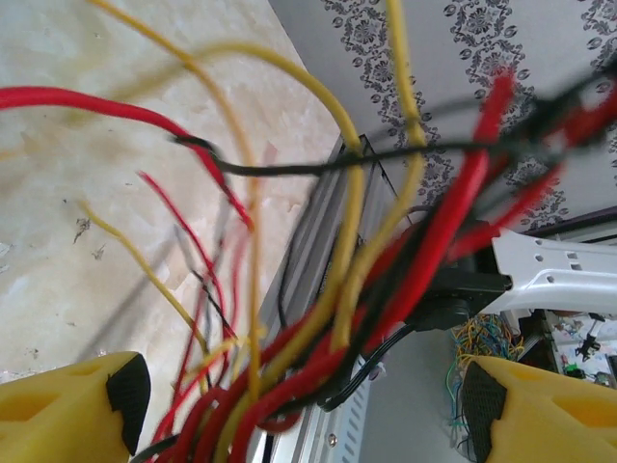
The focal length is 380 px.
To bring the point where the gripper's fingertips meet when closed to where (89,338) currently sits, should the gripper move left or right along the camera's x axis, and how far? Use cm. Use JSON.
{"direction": "left", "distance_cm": 10.5}

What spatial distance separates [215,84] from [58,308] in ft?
0.732

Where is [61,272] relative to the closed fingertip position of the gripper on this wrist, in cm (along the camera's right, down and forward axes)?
(-11.7, -1.6, 8.8)

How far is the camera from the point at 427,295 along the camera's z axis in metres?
0.304

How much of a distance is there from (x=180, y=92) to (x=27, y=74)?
10.8 centimetres

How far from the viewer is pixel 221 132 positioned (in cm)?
31.2

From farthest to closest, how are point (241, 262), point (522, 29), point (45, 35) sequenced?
1. point (522, 29)
2. point (241, 262)
3. point (45, 35)

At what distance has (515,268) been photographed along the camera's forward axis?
305 mm

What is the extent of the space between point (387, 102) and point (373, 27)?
106 mm

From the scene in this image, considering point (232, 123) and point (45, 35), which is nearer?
point (45, 35)

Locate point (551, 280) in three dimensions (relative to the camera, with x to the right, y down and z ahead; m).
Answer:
(0.203, 0.037, 0.305)

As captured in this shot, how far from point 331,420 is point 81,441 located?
0.292 m

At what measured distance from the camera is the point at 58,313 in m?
0.176

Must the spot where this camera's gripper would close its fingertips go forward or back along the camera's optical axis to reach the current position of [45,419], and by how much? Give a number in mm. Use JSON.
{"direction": "back", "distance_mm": 32}

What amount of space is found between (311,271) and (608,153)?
18.71 inches

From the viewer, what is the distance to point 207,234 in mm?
269

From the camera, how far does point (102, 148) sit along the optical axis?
21.9 cm

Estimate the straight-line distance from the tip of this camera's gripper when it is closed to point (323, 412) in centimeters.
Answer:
25.6

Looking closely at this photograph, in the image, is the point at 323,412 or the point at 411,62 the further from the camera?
the point at 411,62

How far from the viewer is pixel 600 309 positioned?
0.316 metres

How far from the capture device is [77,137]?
20.7 cm

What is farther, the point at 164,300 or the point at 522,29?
the point at 522,29

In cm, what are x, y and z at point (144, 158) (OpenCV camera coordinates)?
(-10.1, -4.8, 24.1)

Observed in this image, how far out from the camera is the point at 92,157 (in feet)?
0.693

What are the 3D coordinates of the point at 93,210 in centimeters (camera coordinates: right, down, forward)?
(-11.3, -1.3, 20.3)

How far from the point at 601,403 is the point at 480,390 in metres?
0.022

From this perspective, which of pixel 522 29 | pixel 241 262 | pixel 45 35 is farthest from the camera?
pixel 522 29
